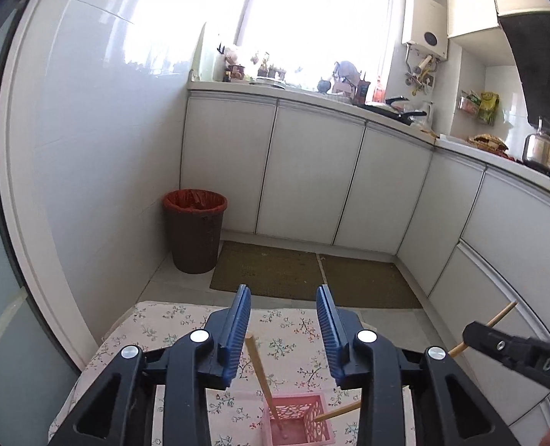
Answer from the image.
1. the depth at point <161, 167> in centimetres?
83.7
2. What's the distance from my viewpoint to point <342, 401> in centimetres?
30.9
3. How much distance separates the camera from point <418, 212> in centimetres?
108.1
4. the depth at point <270, 321> in centimetres?
45.1
5. Estimate the distance between the camera and point <321, 71>. Use centimetres.
136.4
6. i need the depth for point <374, 182>
Use centimetres.
105.9
7. the depth at point <356, 223> in centimetres?
116.0
